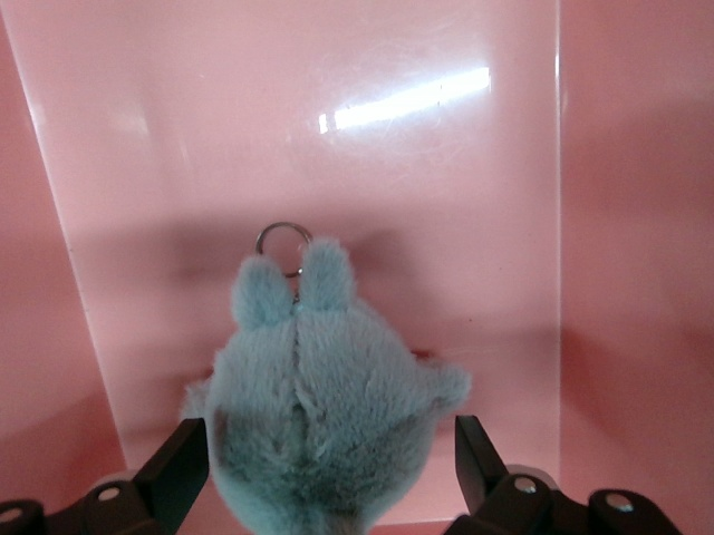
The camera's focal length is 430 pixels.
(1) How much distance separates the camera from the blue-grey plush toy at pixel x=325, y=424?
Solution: 5.4 in
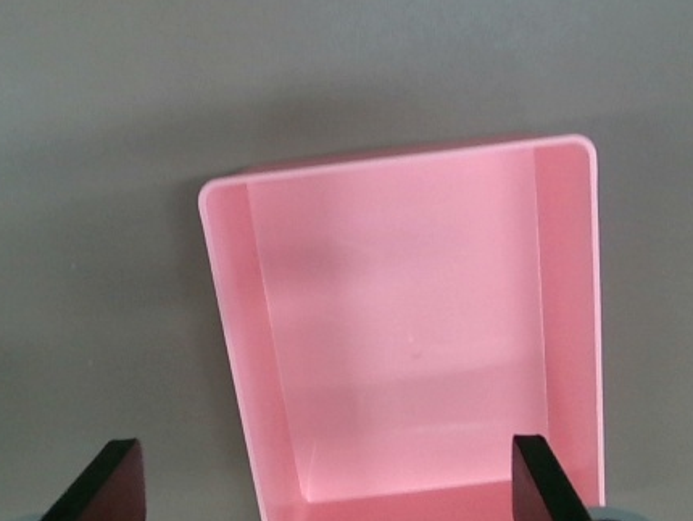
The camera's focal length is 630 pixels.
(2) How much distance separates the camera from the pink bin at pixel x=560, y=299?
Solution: 17.9 in
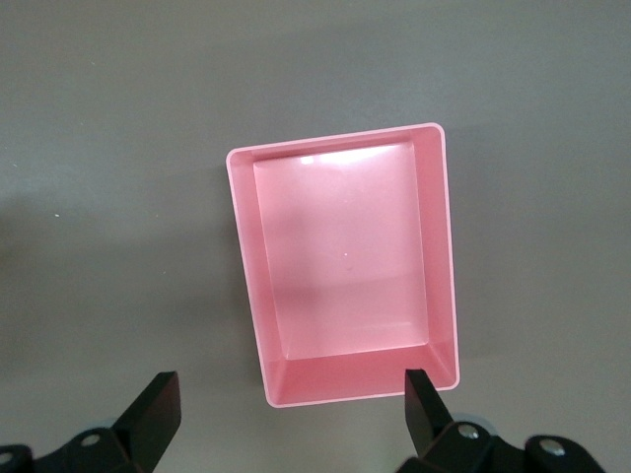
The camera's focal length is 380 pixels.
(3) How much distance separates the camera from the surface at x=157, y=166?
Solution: 20.4 in
